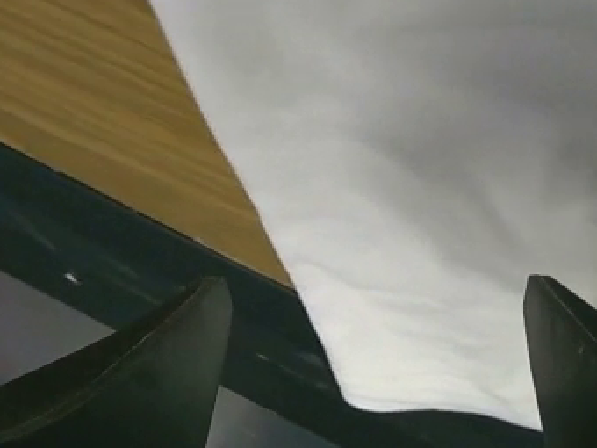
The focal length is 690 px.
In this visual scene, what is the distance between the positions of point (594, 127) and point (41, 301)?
0.353m

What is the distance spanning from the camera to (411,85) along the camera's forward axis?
157 millimetres

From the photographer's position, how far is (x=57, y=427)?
0.267 feet

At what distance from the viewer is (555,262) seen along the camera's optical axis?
0.581ft

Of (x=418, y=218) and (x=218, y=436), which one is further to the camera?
(x=218, y=436)

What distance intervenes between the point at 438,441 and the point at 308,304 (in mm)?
100

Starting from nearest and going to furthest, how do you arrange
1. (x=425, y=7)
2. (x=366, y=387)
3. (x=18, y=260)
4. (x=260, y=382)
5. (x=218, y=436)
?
(x=425, y=7), (x=366, y=387), (x=260, y=382), (x=18, y=260), (x=218, y=436)

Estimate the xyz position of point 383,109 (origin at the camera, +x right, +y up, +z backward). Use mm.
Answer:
(21, 28, -166)

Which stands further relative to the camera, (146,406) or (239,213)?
(239,213)

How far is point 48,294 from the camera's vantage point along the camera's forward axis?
39.9 centimetres

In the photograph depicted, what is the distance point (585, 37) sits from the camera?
0.125m

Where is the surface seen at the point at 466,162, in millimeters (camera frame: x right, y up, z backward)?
(41, 15, -166)

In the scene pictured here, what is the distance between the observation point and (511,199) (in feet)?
0.551

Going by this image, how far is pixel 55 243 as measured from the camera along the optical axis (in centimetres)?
34.2

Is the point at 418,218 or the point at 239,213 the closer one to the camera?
the point at 418,218

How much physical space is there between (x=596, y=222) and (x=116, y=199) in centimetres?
18.6

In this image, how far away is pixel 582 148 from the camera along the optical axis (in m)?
0.145

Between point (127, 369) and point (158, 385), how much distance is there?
0.012 m

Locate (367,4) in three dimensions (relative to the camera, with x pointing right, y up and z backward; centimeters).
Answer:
(1.5, 4.8, -14.7)

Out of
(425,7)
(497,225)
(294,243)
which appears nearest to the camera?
(425,7)

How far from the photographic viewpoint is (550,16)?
0.126 metres

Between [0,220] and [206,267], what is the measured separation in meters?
0.127

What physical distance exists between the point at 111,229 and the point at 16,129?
0.054 meters
